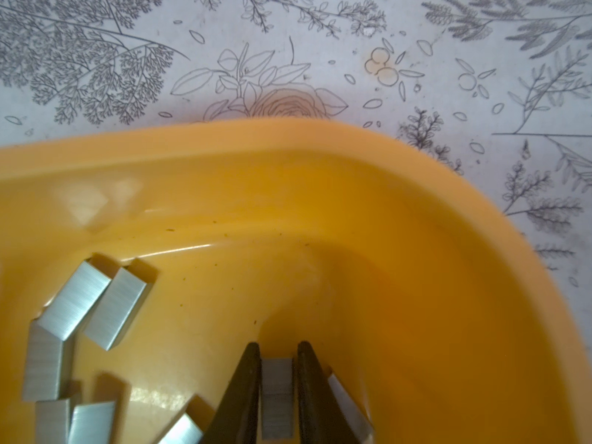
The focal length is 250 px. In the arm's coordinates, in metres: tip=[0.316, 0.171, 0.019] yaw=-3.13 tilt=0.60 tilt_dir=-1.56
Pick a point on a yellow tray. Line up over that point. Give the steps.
Yellow tray: pixel (339, 275)
Spot straight below the gripper: (276, 357)
Gap right in the image ~ 0.025 m
Gap up in the image ~ 0.029 m
Image right, in the arm's axes = (cos(yaw), sin(yaw)) = (cos(-3.13), sin(-3.13)) = (-1.000, -0.012)
Image up, in the arm's axes = (-sin(yaw), cos(yaw)) = (0.012, -1.000)
Move = gap right * image right + gap up * image up = 0.025 * (-1.000, -0.012) + 0.029 * (0.012, -1.000) = (-0.025, -0.029) m
Goal = tip + move = (0.316, 0.171) + (-0.025, -0.029) = (0.291, 0.142) m
Length of the move = sqrt((-0.025)**2 + (-0.029)**2) = 0.038 m
Lined up before moving (within 0.02 m)? 0.038 >= 0.02, so no
